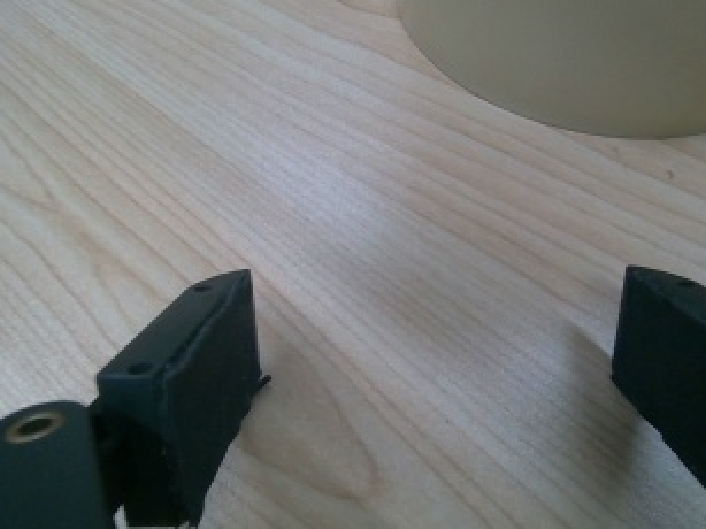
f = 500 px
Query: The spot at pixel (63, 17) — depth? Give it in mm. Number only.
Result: 170
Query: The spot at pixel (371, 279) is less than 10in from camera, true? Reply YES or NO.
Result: YES
